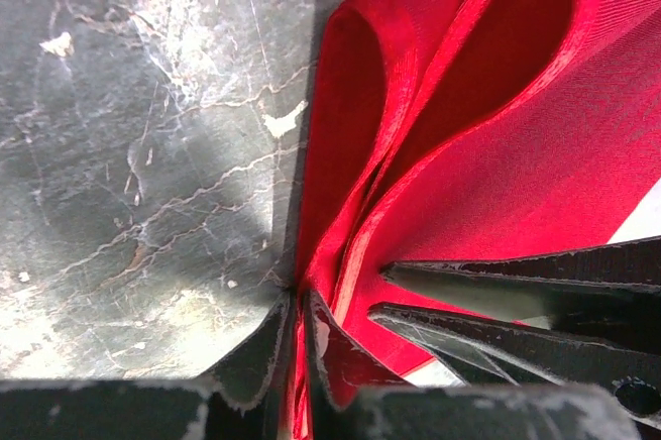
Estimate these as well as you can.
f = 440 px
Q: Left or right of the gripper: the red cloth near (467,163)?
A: Right
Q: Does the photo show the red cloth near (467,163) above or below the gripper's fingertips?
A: Above
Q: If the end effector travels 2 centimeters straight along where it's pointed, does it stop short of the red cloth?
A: Yes
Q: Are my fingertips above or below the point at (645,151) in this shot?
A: Below
